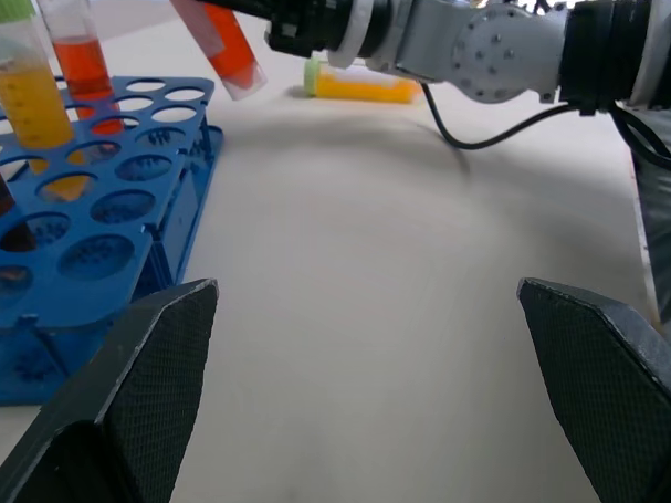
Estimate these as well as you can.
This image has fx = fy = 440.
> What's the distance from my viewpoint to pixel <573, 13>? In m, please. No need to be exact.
0.26 metres.
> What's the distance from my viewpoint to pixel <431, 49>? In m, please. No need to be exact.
0.29 metres.
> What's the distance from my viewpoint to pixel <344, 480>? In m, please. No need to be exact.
0.15 metres.
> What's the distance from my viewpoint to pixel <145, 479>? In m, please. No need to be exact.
0.06 metres.
